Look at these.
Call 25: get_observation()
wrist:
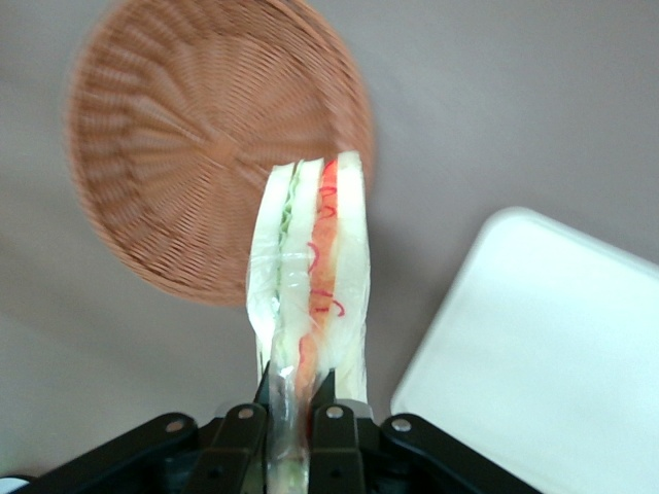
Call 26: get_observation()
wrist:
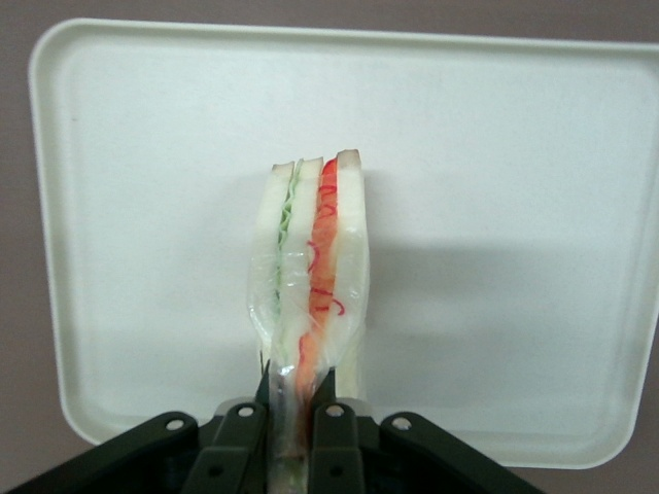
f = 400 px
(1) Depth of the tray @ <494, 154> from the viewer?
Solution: 23.7 cm.
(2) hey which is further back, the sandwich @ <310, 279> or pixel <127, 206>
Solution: Pixel <127, 206>.
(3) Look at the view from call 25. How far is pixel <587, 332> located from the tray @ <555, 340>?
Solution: 3.0 cm.
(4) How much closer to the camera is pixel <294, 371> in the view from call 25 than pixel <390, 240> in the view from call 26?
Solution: 10.0 cm.
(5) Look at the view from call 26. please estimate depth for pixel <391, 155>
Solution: 23.8 cm.
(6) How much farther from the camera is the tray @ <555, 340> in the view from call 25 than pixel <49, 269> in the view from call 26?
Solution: 15.1 cm.
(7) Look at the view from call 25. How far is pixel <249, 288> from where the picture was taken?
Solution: 17.0 cm.
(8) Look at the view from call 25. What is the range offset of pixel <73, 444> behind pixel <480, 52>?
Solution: 15.9 cm.
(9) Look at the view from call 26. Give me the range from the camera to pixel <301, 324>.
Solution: 14.1 cm.
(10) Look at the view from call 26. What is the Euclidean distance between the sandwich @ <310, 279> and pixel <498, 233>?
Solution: 14.8 cm.
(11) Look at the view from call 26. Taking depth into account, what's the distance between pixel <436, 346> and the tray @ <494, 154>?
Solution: 12.5 cm.
